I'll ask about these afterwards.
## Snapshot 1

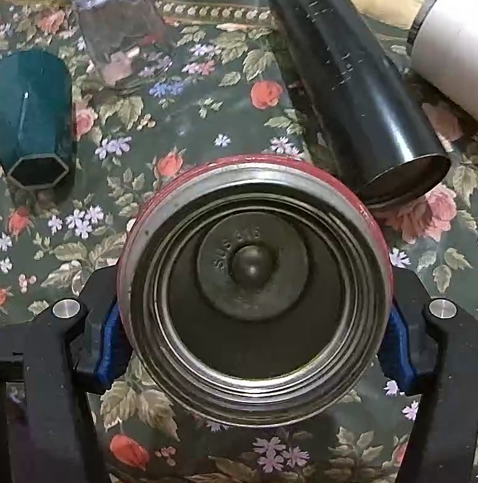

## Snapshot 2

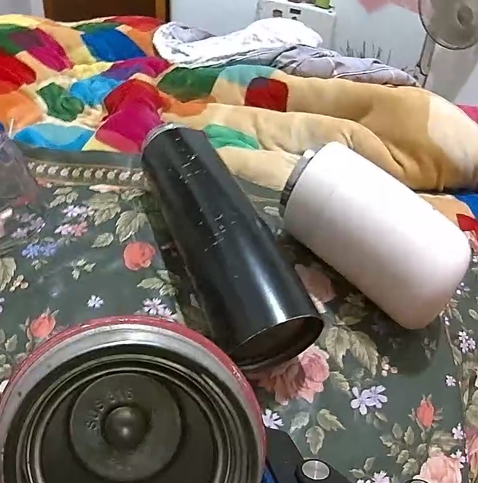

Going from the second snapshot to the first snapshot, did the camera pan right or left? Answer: left
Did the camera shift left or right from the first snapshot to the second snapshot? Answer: right
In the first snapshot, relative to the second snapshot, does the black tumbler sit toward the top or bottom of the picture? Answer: top
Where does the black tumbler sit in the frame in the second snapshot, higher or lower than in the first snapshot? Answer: lower
